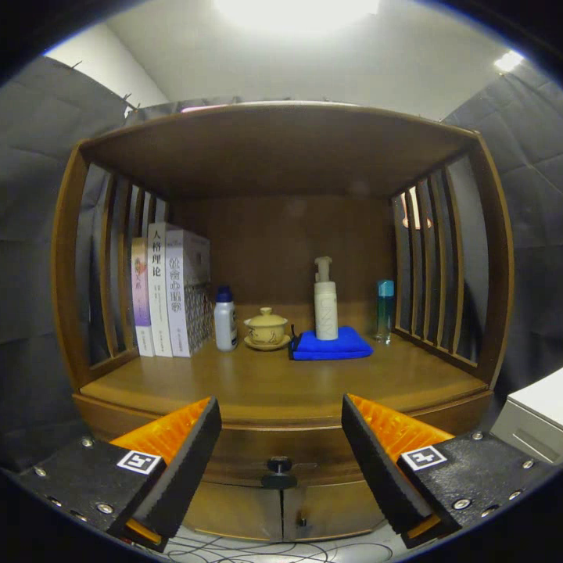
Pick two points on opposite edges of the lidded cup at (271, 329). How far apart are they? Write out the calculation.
Actual span ~ 7.0 cm
Edges: (247, 329), (286, 329)
Span in pixels = 286 - 247 = 39 px
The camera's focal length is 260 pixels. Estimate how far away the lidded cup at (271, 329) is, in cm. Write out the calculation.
Depth = focal length * actual span / span in pixels = 260 * 7.0 / 39 = 46.7 cm
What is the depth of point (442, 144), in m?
0.240
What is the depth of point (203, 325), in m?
0.506
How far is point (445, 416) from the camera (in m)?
0.219
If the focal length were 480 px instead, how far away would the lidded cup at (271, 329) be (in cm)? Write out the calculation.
Depth = focal length * actual span / span in pixels = 480 * 7.0 / 39 = 86.2 cm
